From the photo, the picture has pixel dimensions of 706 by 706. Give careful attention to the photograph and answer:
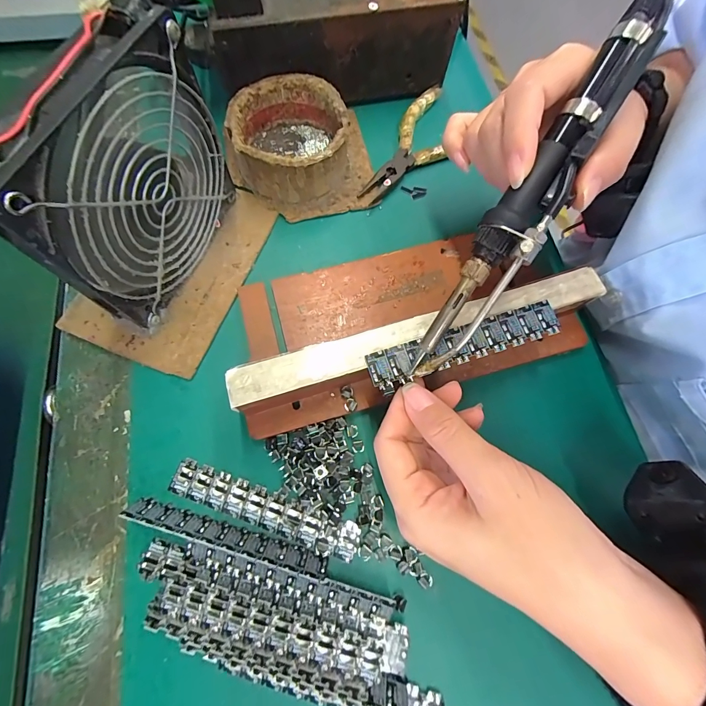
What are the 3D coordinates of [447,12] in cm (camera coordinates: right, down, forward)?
(6.7, -24.5, 24.6)

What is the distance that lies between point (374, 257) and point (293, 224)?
6.7 centimetres

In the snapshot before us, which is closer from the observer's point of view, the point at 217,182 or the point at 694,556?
the point at 694,556

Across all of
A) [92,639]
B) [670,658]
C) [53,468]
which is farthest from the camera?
[53,468]

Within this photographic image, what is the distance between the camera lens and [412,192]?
27.3 cm

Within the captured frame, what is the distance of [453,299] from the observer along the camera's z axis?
0.18 meters

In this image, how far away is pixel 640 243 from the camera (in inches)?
7.77

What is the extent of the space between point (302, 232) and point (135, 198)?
0.12 meters

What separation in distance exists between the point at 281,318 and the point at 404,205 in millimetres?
132

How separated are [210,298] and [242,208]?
0.248ft

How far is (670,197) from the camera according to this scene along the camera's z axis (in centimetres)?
18.7

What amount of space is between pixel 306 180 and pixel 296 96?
0.08 meters

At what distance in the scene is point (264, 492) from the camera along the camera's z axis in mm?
205

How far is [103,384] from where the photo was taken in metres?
0.22

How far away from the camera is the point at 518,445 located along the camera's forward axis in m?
0.22

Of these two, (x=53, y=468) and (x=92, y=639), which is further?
(x=53, y=468)

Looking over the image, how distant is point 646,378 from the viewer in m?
0.21

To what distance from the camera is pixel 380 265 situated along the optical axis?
24.6 cm

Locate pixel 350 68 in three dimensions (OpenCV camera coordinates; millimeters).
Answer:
(-3, -221, 265)

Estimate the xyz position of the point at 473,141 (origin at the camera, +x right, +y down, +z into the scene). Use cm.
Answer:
(6.6, -11.8, 19.4)

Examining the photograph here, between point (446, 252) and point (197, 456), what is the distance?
209 mm

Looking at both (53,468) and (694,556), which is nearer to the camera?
(694,556)

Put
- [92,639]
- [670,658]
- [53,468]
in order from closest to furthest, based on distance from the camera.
[670,658], [92,639], [53,468]
